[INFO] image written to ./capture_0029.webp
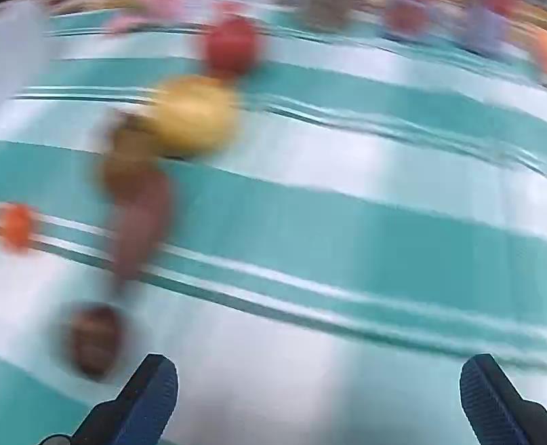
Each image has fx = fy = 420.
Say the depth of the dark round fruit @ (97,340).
6.9 inches.
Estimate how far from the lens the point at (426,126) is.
About 12.6 inches from the camera.
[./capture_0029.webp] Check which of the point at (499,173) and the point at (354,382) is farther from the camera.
The point at (499,173) is the more distant one.
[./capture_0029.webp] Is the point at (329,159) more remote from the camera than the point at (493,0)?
No.
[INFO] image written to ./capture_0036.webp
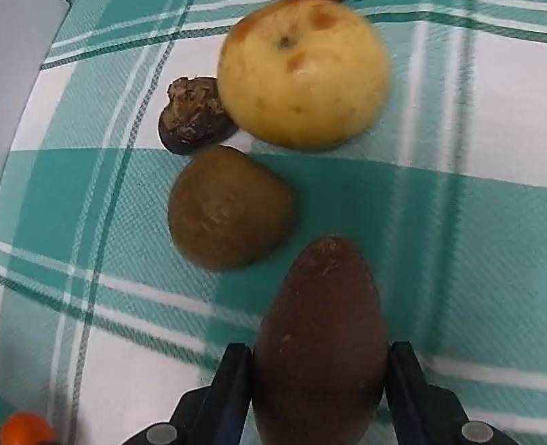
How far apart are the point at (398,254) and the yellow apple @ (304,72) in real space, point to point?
3.0 inches or so.
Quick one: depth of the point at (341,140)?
It's 6.3 inches away.
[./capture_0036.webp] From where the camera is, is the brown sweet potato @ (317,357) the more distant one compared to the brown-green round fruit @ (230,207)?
No.
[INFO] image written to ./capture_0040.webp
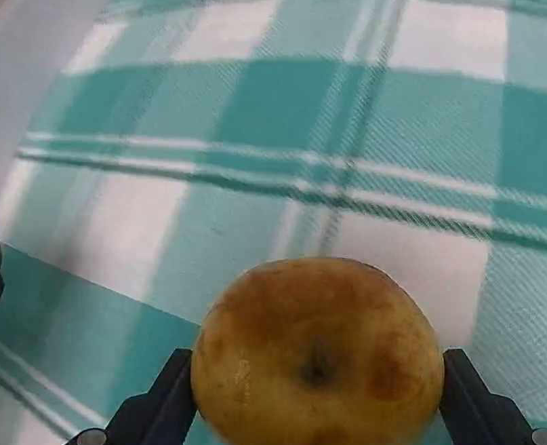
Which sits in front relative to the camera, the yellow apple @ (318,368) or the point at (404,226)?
the yellow apple @ (318,368)
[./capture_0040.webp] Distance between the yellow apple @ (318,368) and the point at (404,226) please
I get 4.8 inches.
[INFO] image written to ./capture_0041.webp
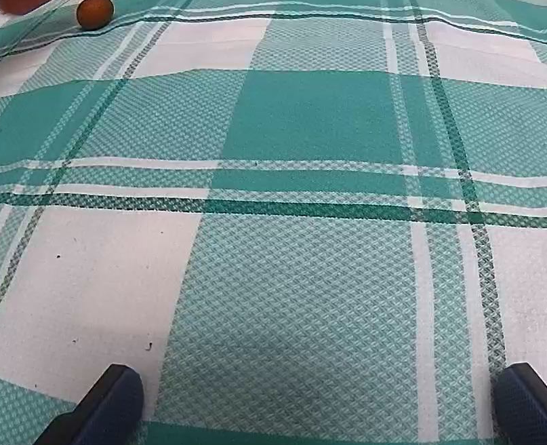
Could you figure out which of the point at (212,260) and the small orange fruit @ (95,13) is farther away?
The farther one is the small orange fruit @ (95,13).
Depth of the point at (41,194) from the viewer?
I'd estimate 6.7 inches.
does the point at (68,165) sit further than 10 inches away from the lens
No.
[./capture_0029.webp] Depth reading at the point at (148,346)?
Its depth is about 7.7 inches.
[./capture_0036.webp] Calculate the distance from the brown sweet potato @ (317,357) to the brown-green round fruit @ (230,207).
I get 2.5 inches.
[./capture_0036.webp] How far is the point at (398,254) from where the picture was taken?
About 6.1 inches.
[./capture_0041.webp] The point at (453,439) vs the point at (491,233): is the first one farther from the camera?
No.
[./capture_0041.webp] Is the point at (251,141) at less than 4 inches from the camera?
No.
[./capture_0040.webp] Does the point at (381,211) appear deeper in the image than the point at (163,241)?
No.
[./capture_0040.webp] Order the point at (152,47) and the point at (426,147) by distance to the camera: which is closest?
That would be the point at (426,147).
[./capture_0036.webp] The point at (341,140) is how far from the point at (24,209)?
Approximately 9.0 inches.
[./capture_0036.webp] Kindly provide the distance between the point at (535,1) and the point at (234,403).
That's roughly 8.6 inches.
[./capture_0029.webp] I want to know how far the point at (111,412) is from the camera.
It's 3.2 inches away.
